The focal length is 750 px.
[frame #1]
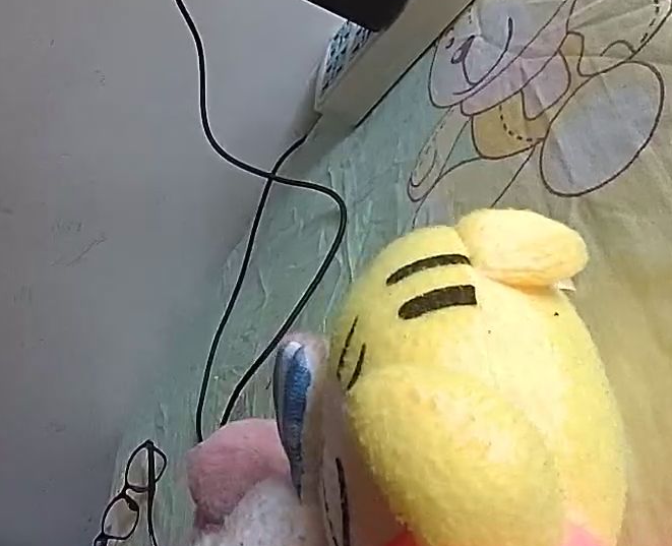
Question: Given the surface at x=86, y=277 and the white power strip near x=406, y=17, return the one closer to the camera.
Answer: white power strip near x=406, y=17

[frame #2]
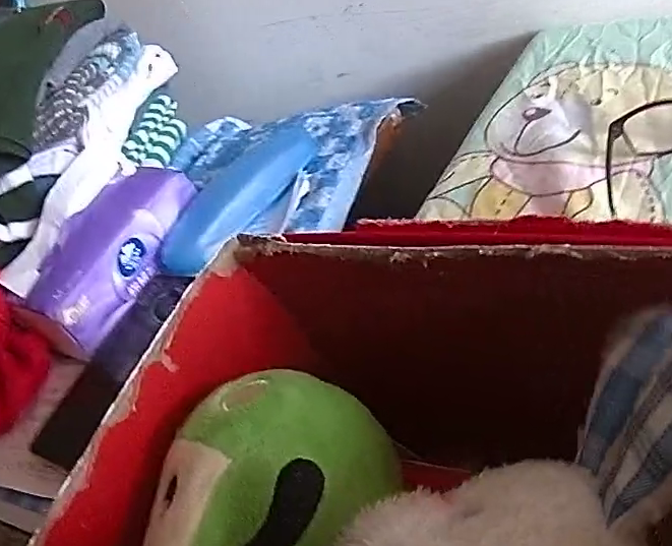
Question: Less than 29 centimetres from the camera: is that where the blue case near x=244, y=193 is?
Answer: no

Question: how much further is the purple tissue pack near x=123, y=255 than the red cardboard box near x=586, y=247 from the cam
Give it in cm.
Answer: 36.0

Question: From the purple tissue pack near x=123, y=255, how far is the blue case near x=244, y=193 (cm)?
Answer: 9.8

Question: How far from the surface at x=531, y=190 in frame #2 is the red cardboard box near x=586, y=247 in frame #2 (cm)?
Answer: 24.8

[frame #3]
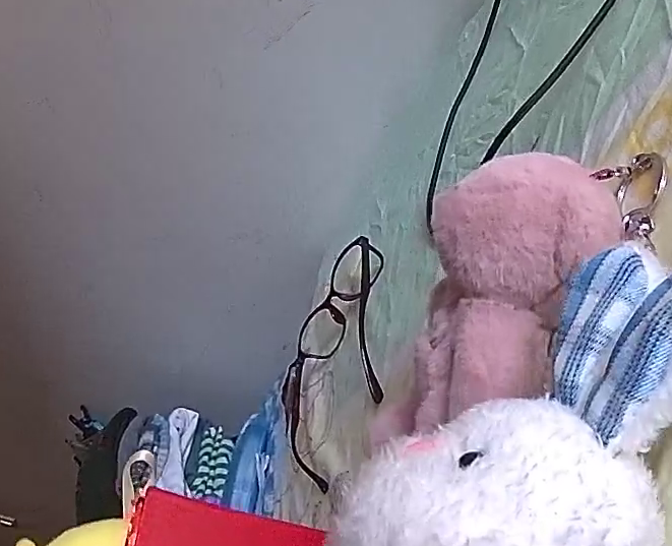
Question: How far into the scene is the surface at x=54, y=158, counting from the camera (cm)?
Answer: 75.5

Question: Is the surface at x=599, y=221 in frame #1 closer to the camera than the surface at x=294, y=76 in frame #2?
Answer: yes

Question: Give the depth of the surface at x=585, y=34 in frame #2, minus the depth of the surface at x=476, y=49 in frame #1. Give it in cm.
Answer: 13.3

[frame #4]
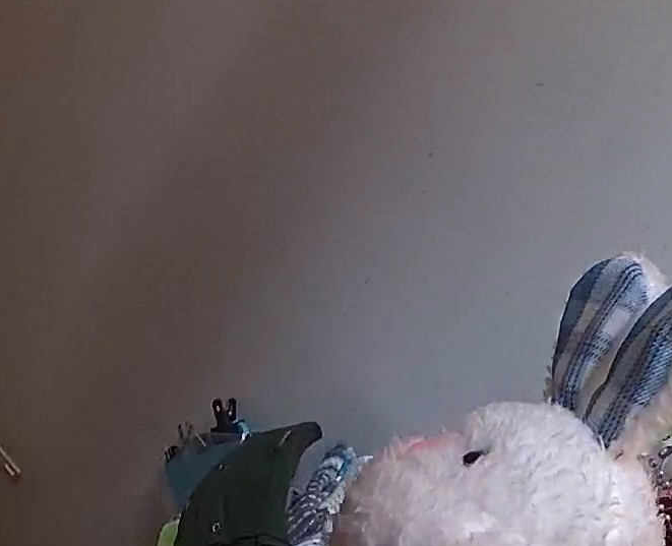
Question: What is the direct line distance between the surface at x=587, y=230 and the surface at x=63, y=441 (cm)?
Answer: 116.8

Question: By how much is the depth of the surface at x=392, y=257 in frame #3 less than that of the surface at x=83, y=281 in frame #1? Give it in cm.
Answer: 20.4

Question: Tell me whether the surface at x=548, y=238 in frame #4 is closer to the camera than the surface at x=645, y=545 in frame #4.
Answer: no

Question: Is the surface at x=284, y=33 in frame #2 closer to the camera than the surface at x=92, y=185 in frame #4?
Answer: yes

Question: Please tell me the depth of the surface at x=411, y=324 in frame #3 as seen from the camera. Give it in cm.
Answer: 44.2

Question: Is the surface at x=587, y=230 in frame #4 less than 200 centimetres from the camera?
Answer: yes

